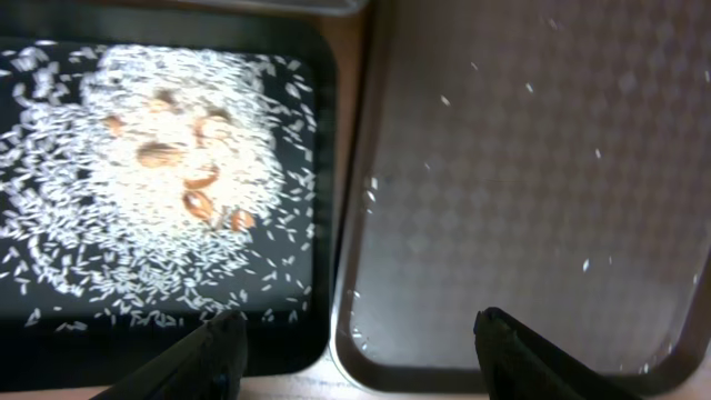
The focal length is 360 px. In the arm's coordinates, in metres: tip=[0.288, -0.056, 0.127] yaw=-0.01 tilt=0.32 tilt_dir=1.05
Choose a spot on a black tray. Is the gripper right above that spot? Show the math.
Black tray: at (87, 359)
Spot straight below the gripper: (322, 218)
Gap right in the picture ≈ -0.136 m
Gap up in the picture ≈ -0.076 m
Picture right, in the arm's axes = (cos(yaw), sin(yaw)) = (cos(-0.01), sin(-0.01)) = (1.000, -0.010)
Picture up, in the arm's axes = (-sin(yaw), cos(yaw)) = (0.010, 1.000)
Move = gap right · picture right + gap up · picture up = -0.136 · (1.000, -0.010) + (-0.076) · (0.010, 1.000) = (-0.137, -0.075) m
New position = tip + move = (0.288, -0.056) + (-0.137, -0.075) = (0.151, -0.131) m
Distance to move = √((-0.137)² + (-0.075)²) = 0.156 m
Lined up (within 0.02 m)? 0.156 ≥ 0.02, so no
